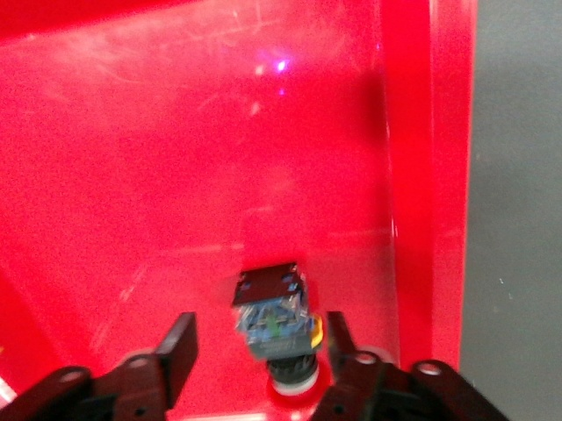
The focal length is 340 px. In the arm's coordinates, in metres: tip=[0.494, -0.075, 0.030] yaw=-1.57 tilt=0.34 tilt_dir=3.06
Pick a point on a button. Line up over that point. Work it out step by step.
Button: pixel (277, 329)
Where the gripper would land: (263, 331)
Offset right in the image ~ 0.007 m
Offset up in the image ~ 0.001 m
Image right, in the arm's axes = (cos(yaw), sin(yaw)) = (cos(-1.57), sin(-1.57)) = (0.001, -1.000)
Image up, in the arm's axes = (-sin(yaw), cos(yaw)) = (1.000, 0.001)
Move = offset right * image right + offset up * image up = 0.007 * (0.001, -1.000) + 0.001 * (1.000, 0.001) = (0.001, -0.007) m
Goal = tip + move = (0.494, -0.075) + (0.001, -0.007) = (0.495, -0.082) m
Length of the move = sqrt(0.001**2 + (-0.007)**2) = 0.007 m
Lined up already (within 0.02 m)? 0.007 < 0.02, so yes
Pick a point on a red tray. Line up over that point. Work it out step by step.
Red tray: pixel (421, 175)
Where the gripper would land: (263, 331)
Offset right in the image ~ 0.069 m
Offset up in the image ~ 0.080 m
Image right, in the arm's axes = (cos(yaw), sin(yaw)) = (cos(-1.57), sin(-1.57)) = (0.001, -1.000)
Image up, in the arm's axes = (-sin(yaw), cos(yaw)) = (1.000, 0.001)
Move = offset right * image right + offset up * image up = 0.069 * (0.001, -1.000) + 0.080 * (1.000, 0.001) = (0.080, -0.069) m
Goal = tip + move = (0.494, -0.075) + (0.080, -0.069) = (0.574, -0.144) m
Length of the move = sqrt(0.080**2 + (-0.069)**2) = 0.106 m
Lined up already (within 0.02 m)? 0.106 >= 0.02, so no
